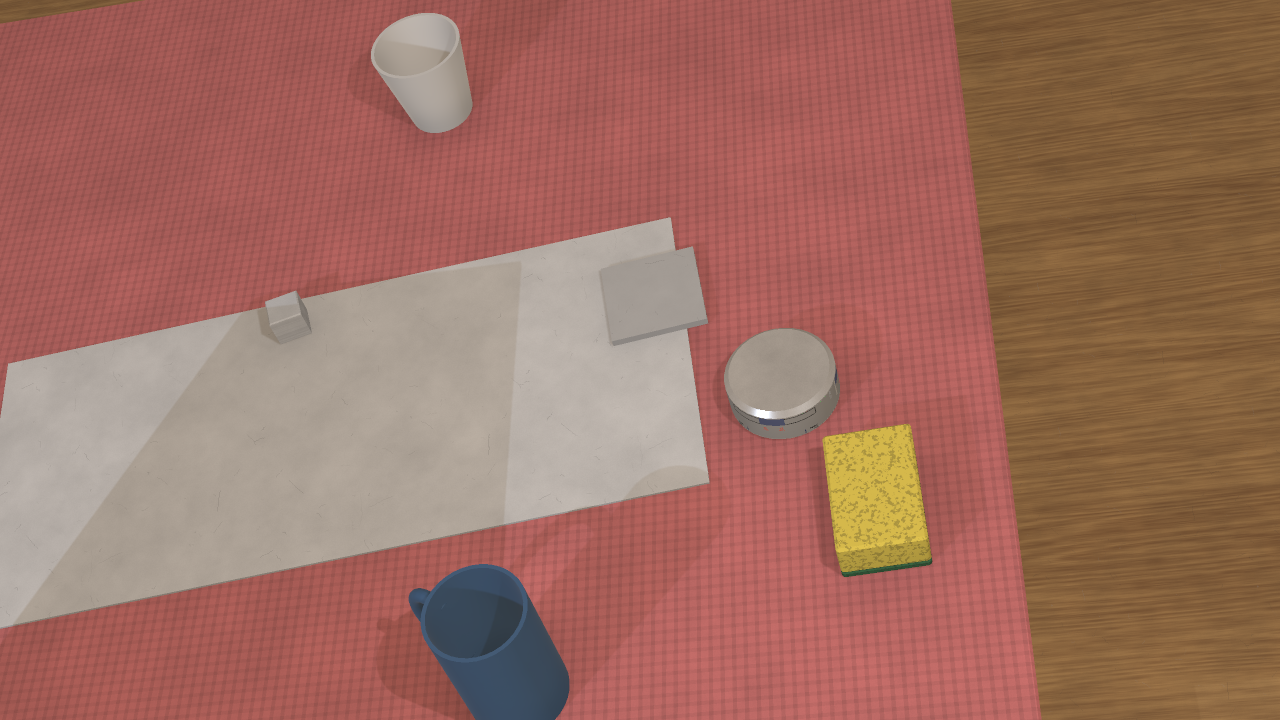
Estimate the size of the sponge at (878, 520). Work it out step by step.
True size ≈ 10.5 cm
Endpoints: (864, 430), (886, 570)
Size in the image = √((886 - 864)² + (570 - 430)²) = 142 px
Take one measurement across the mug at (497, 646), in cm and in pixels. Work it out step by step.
True size ≈ 7.1 cm
Endpoints: (447, 673), (542, 623)
Size in the image = √((542 - 447)² + (673 - 623)²) = 107 px
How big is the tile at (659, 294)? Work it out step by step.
True size ≈ 7.8 cm
Endpoints: (607, 307), (700, 284)
Size in the image = √((700 - 607)² + (307 - 284)²) = 96 px
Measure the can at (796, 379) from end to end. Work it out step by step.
True size ≈ 8.3 cm
Endpoints: (728, 396), (836, 370)
Size in the image = √((836 - 728)² + (396 - 370)²) = 111 px
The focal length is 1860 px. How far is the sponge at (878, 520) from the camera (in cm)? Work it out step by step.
Distance = focal length · true size / size in the image = 1860 · 10.5 / 142 = 137.5 cm
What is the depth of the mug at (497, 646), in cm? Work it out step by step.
Distance = focal length · true size / size in the image = 1860 · 7.1 / 107 = 123.4 cm
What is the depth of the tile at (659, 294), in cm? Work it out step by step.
Distance = focal length · true size / size in the image = 1860 · 7.8 / 96 = 151.1 cm
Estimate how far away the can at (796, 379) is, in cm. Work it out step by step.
Distance = focal length · true size / size in the image = 1860 · 8.3 / 111 = 139.1 cm
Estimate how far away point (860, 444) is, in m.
1.34
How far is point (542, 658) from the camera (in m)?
1.26
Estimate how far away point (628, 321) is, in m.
1.49
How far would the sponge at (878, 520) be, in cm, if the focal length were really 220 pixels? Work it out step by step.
Distance = focal length · true size / size in the image = 220 · 10.5 / 142 = 16.3 cm
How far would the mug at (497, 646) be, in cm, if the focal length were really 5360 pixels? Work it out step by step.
Distance = focal length · true size / size in the image = 5360 · 7.1 / 107 = 355.7 cm
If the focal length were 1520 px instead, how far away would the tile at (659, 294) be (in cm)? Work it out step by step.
Distance = focal length · true size / size in the image = 1520 · 7.8 / 96 = 123.5 cm
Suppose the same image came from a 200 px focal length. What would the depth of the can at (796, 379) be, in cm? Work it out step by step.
Distance = focal length · true size / size in the image = 200 · 8.3 / 111 = 15.0 cm
